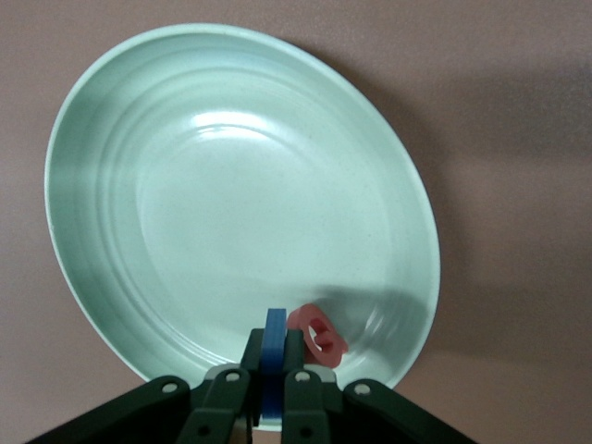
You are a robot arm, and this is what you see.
Query: Please tell me the depth of point 219,138 as seen from the camera. Answer in inches.
Result: 6.7 in
Query: what depth is the blue letter seen at 272,355 at
Answer in inches.
Result: 5.3 in
Query: What's the z-distance of the mint plate seen at 185,185 from the camera? Answer in inches.
Result: 7.3 in
Query: Depth reading at point 416,431? Answer in inches.
Result: 3.6 in
Query: i need the depth for point 103,189
Answer in inches.
Result: 7.7 in
Query: Checking: how far is point 35,424 from my camera right now? Answer in inches.
Result: 12.8 in
Query: What's the z-distance of point 470,289 from the camera? Answer in inches.
Result: 6.3 in
Query: Distance of point 407,46 from the lens? Answer in inches.
Result: 5.4 in
